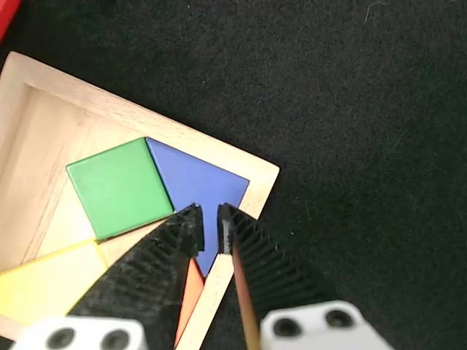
If a strip of tape covers one side edge of the picture far enough to hide the green square but not the dark blue triangle located at (x=192, y=180), which edge is it on: left or right? -> left
If this photo were mirrored left to right, would the green square end up on the left half? -> no
If the yellow triangle located at (x=44, y=287) and the dark blue triangle located at (x=192, y=180) exchange spots in this image, where does the dark blue triangle located at (x=192, y=180) sit relative to the yellow triangle located at (x=44, y=287), left or right? -> left
Would you need to subtract from the yellow triangle located at (x=44, y=287)'s x-coordinate to reach the centre's x? -> no
